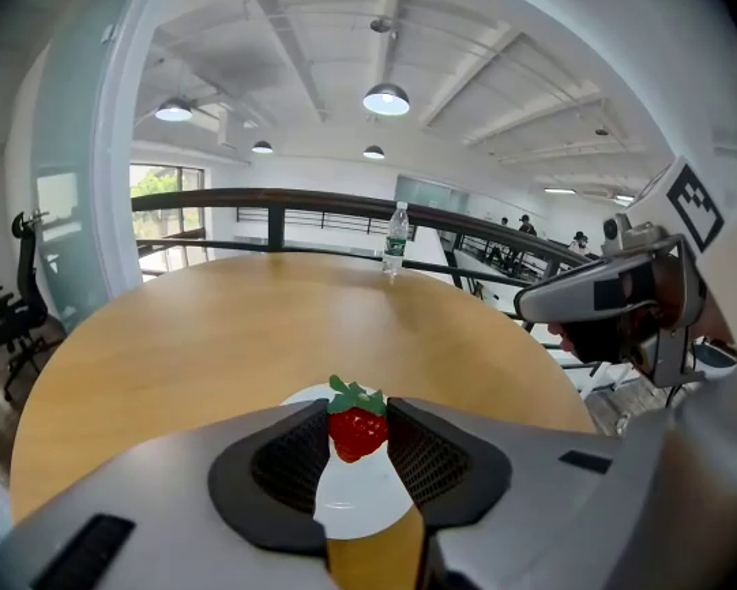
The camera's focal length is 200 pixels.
(1) What depth does the camera see the point at (x=398, y=335) at? A rough figure will do.
Solution: Around 0.4 m
(2) What depth does the camera see the point at (x=352, y=134) at? A rough figure will do.
Solution: Around 4.9 m
(3) What depth does the camera see the point at (x=401, y=142) at? A rough figure will do.
Solution: Around 5.1 m
(4) What depth does the camera see the point at (x=506, y=199) at? A rough figure will do.
Solution: Around 6.0 m
(5) What depth does the camera see the point at (x=371, y=168) at? A rough figure will do.
Solution: Around 5.5 m
(6) What depth does the camera see the point at (x=211, y=169) at? A rough figure will do.
Solution: Around 4.1 m
(7) How far is the point at (x=228, y=228) from where the picture was taken? A rough figure will do.
Solution: Around 5.3 m
